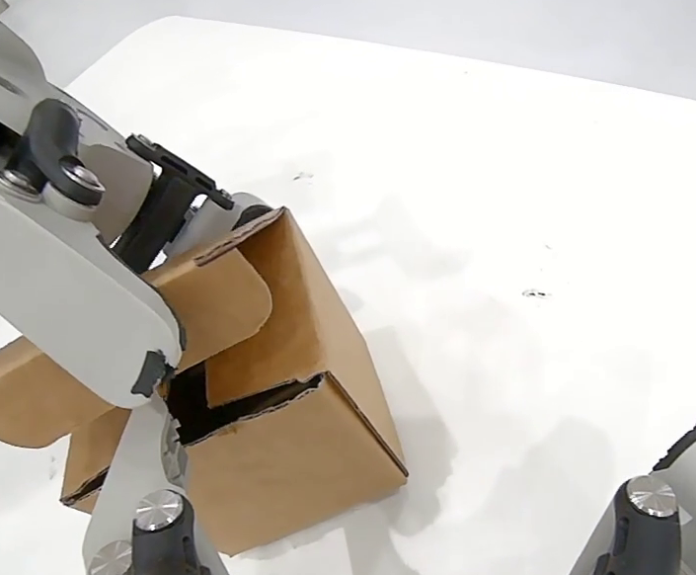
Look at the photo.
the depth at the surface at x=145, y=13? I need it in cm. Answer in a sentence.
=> The camera is separated from the surface at x=145, y=13 by 270.0cm.
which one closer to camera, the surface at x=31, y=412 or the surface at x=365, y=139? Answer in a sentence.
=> When the surface at x=31, y=412 and the surface at x=365, y=139 are compared by distance to the camera, the closer is the surface at x=31, y=412.
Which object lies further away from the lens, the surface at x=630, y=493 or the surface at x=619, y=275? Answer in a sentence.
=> As for the surface at x=630, y=493 and the surface at x=619, y=275, the farther away is the surface at x=619, y=275.
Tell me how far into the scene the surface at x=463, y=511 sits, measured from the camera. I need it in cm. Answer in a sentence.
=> The camera is separated from the surface at x=463, y=511 by 16.7cm.
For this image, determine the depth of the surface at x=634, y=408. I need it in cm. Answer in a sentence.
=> The surface at x=634, y=408 has a depth from the camera of 16.4cm.
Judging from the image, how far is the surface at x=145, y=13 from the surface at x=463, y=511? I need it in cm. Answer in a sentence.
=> The vector from the surface at x=145, y=13 to the surface at x=463, y=511 has a length of 310.9cm.
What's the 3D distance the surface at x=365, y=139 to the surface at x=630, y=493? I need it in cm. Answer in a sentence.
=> The surface at x=630, y=493 lies at a distance from the surface at x=365, y=139 of about 28.4cm.
